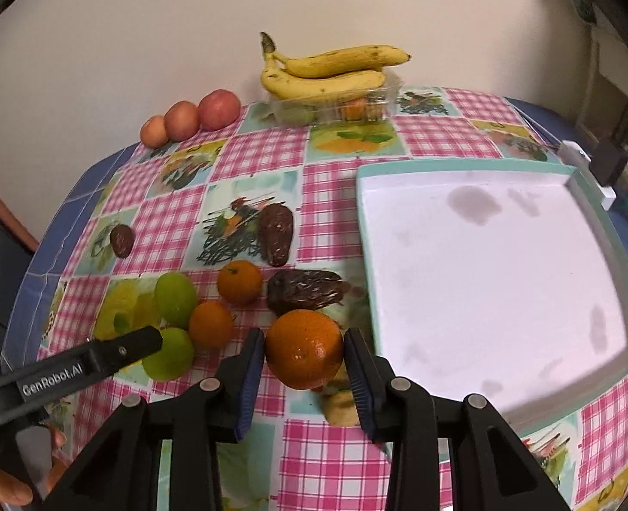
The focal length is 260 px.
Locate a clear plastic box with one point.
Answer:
(337, 105)

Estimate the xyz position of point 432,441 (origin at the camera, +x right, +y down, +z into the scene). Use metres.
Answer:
(0.030, 0.045, 0.049)

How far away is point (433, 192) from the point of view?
0.23 metres

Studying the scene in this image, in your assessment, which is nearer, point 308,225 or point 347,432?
point 347,432

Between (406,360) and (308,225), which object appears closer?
(406,360)

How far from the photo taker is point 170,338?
0.17 m

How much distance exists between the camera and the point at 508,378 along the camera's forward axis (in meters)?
0.13

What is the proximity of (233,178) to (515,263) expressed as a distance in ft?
1.02

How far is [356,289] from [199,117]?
402mm

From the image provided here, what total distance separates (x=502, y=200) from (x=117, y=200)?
0.55m

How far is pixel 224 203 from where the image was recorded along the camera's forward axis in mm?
281

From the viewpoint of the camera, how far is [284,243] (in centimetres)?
21.4

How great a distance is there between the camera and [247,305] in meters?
0.21

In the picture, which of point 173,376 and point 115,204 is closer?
point 173,376

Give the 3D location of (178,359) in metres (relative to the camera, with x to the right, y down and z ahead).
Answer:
(-0.097, 0.075, 0.161)

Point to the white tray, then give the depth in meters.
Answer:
(487, 273), 0.179 meters

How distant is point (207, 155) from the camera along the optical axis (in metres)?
0.35

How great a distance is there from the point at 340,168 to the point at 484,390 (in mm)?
245

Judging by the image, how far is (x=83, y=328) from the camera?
0.728 feet
